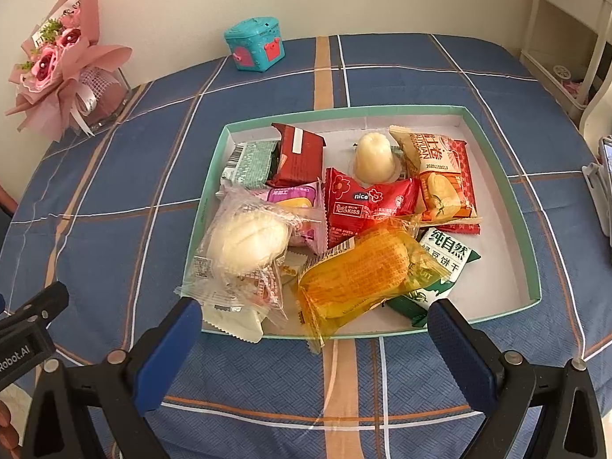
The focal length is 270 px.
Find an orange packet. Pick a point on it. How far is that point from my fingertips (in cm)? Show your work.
Where the fingertips would meet: pixel (314, 293), depth ≈ 12.9 cm
Orange packet: pixel (363, 275), depth ≈ 15.5 cm
Ahead = object depth − fingertip depth = 15.5 − 12.9 = 2.6 cm
Right of the fingertips ≈ 2.9 cm
Down from the fingertips ≈ -0.3 cm
Total distance = √(ahead² + right² + down²) = √(2.6² + 2.9² + (-0.3)²) = 3.9 cm
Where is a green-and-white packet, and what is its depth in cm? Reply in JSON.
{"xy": [449, 255], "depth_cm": 18.3}
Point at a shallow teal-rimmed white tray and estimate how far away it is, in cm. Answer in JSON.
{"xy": [502, 177], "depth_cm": 21.0}
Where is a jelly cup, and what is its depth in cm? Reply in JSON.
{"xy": [374, 155], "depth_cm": 20.7}
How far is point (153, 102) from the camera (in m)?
0.43
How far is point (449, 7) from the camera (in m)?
0.37
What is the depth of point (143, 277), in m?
0.24
